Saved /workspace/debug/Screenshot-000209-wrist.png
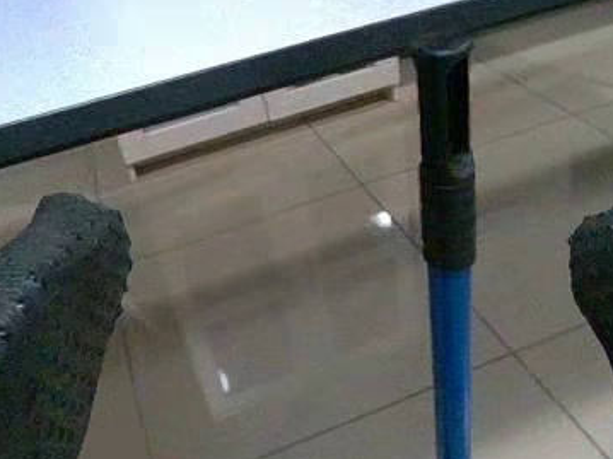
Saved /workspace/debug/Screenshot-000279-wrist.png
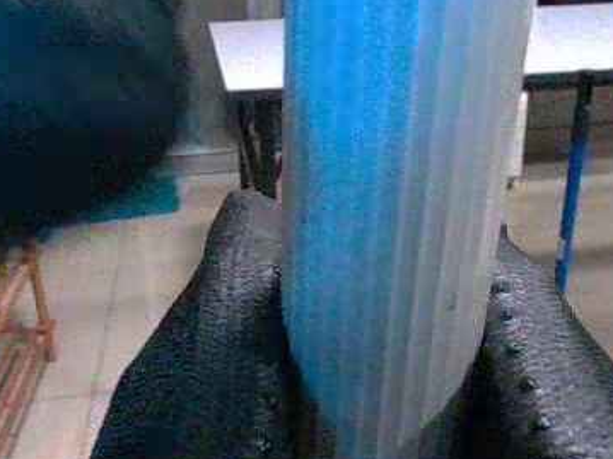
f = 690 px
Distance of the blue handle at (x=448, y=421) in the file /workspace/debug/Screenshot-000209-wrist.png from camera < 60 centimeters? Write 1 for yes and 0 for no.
1
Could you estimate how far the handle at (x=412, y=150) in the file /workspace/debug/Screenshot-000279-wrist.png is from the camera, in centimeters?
The depth is 5.5 centimeters.
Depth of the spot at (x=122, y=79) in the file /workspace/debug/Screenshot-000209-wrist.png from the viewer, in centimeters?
Roughly 31.1 centimeters from the viewpoint.
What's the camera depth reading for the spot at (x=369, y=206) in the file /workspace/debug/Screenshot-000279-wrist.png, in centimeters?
The camera is 5.7 centimeters from the spot at (x=369, y=206) in the file /workspace/debug/Screenshot-000279-wrist.png.
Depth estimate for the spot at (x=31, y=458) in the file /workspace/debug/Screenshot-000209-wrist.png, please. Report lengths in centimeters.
The depth is 7.1 centimeters.
